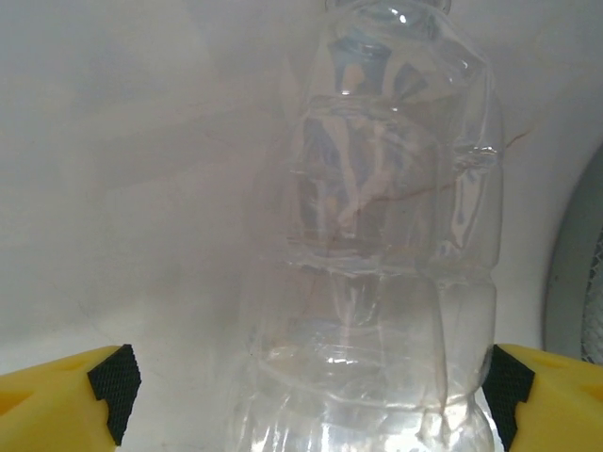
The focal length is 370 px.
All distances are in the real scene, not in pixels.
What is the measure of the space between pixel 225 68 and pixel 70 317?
9.5 cm

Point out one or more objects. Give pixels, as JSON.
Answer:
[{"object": "clear bottle", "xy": [377, 245]}]

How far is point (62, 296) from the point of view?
0.388ft

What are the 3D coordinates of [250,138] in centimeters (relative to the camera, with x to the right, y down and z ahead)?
(-1.7, -2.8, 11.9)

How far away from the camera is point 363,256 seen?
0.119 m

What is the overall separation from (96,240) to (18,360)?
4.6 centimetres

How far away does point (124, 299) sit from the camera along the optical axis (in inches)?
4.69

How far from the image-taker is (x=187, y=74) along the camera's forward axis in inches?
4.62

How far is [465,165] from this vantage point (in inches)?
4.76

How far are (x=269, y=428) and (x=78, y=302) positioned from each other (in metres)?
0.075

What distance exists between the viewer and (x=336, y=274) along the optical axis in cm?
11.9

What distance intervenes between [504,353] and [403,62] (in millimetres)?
89

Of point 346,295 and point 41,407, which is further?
point 346,295

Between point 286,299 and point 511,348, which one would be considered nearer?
point 511,348

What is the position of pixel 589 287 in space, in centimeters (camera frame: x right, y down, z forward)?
(7.9, 1.7, 10.1)

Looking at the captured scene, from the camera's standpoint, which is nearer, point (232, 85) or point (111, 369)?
point (111, 369)

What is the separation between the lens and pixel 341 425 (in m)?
0.117

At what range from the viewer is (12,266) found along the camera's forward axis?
11.7cm
